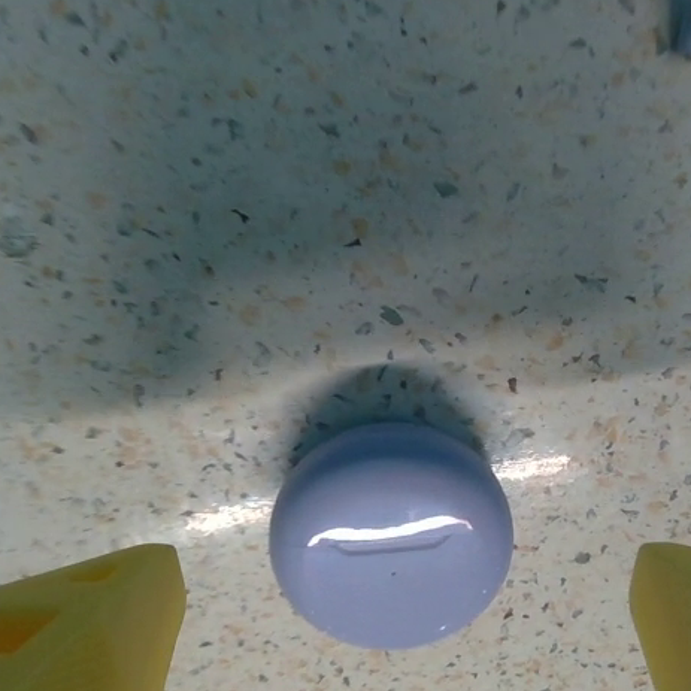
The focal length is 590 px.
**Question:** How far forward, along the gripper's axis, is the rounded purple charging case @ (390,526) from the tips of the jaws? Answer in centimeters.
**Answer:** 1.6 centimetres

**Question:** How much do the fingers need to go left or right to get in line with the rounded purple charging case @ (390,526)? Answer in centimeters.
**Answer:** left: 0.3 centimetres

